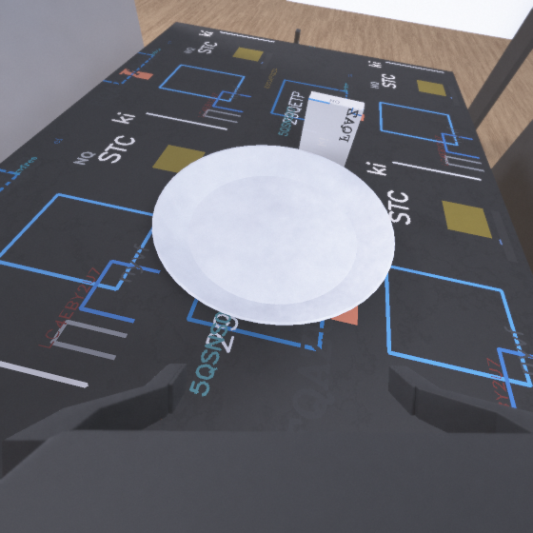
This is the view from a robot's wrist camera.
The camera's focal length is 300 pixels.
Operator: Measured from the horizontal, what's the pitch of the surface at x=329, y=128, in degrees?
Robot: 90
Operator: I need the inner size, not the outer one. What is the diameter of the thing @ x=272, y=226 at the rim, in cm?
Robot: 25.8
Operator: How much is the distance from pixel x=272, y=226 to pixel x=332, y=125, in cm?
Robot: 15.1
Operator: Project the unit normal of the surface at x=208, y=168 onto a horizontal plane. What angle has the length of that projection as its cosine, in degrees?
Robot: 51
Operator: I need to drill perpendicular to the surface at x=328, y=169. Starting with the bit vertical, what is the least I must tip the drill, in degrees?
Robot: 40
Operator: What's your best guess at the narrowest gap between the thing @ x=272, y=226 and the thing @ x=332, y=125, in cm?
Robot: 0.4
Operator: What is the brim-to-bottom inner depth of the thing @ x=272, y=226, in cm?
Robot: 2.5
